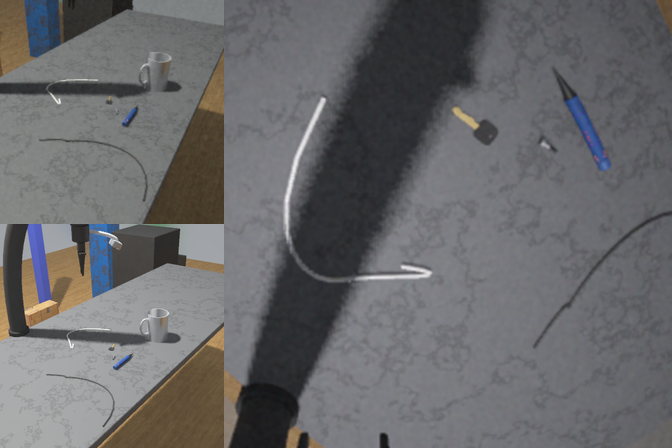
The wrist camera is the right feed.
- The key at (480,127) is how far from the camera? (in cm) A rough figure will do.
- The camera is 38 cm from the key at (480,127).
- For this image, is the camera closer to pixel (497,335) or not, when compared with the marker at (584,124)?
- No.
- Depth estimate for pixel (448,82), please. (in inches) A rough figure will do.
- 14 in.
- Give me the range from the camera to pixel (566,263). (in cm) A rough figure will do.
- Maybe 45 cm.
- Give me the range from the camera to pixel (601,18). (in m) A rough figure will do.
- The camera is 0.36 m from pixel (601,18).
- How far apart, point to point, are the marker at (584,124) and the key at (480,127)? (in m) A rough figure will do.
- I'd say 0.11 m.
